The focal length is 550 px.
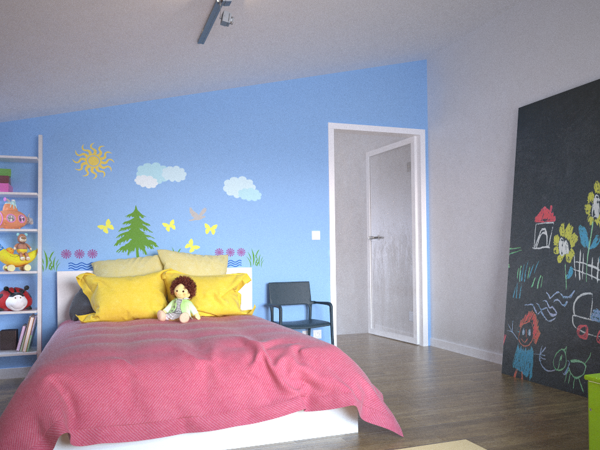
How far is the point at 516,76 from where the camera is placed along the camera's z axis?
4.36m

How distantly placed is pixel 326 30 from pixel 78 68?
5.45 feet

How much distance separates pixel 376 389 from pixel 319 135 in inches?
110

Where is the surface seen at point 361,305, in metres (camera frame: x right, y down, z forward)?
(0.76, 1.00, 6.85)

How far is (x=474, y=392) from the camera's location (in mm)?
3546

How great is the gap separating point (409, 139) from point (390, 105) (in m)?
0.43

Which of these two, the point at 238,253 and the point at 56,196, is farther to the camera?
the point at 238,253

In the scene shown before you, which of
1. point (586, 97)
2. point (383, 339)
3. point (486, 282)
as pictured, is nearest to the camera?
point (586, 97)

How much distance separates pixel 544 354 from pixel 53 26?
358cm

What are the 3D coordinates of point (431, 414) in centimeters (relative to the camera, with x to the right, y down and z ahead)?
(74, 107, 307)

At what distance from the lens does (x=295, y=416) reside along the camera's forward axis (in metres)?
2.66

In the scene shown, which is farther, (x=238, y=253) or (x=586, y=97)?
(x=238, y=253)

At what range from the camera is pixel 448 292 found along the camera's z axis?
5143mm

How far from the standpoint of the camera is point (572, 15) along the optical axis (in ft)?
12.7

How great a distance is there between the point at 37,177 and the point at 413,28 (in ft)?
10.3

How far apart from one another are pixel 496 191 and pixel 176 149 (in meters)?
2.67

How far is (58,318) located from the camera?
4.19 meters

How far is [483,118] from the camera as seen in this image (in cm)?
472

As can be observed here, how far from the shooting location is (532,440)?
2.61 metres

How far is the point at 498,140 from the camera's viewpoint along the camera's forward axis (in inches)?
179

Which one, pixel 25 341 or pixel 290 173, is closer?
pixel 25 341

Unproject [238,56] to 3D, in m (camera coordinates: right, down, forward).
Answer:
(-0.44, -1.20, 4.00)

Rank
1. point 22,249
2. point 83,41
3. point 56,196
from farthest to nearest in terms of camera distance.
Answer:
point 56,196 > point 22,249 > point 83,41
